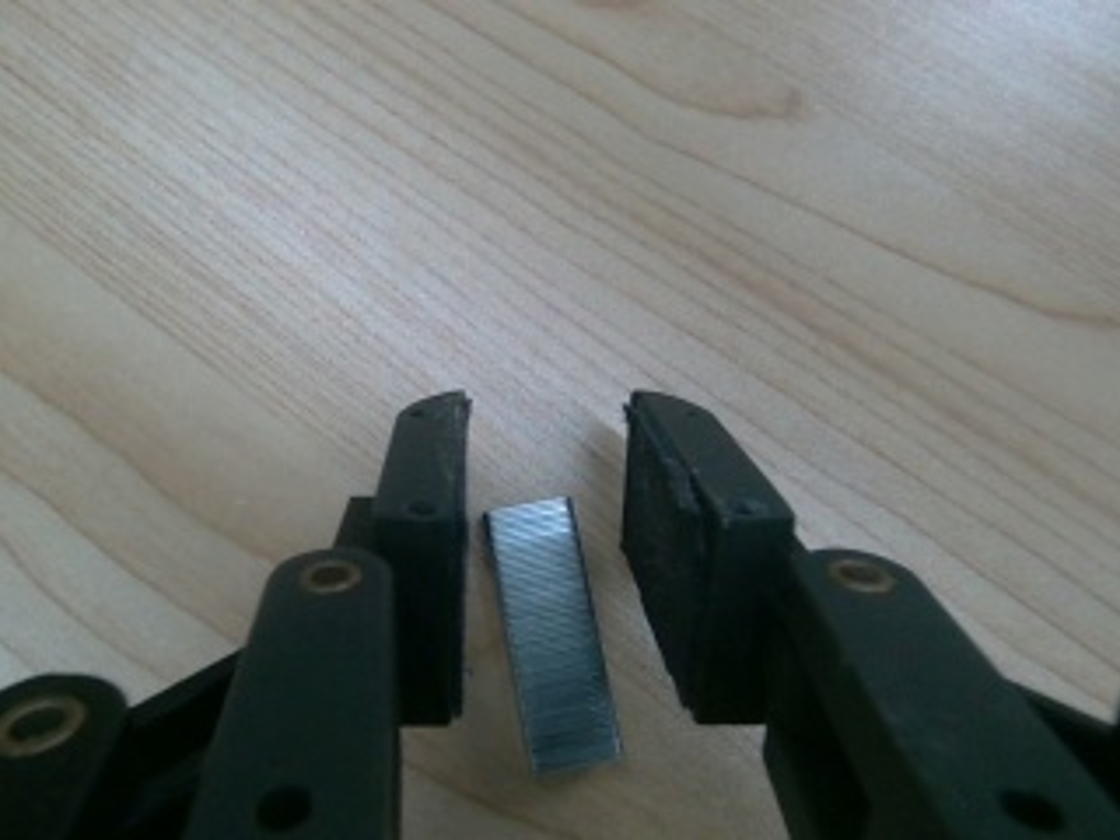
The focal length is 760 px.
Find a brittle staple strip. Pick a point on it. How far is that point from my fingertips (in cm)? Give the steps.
Where the fingertips would meet: at (548, 463), depth ≈ 11.2 cm
Brittle staple strip: at (547, 635), depth ≈ 10.4 cm
Ahead = object depth − fingertip depth = 10.4 − 11.2 = -0.8 cm
Right of the fingertips ≈ -0.1 cm
Down from the fingertips ≈ 2.3 cm
Total distance = √(ahead² + right² + down²) = √((-0.8)² + (-0.1)² + 2.3²) = 2.4 cm
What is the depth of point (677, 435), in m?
0.083
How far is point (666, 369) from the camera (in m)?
0.120
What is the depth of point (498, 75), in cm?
12.9
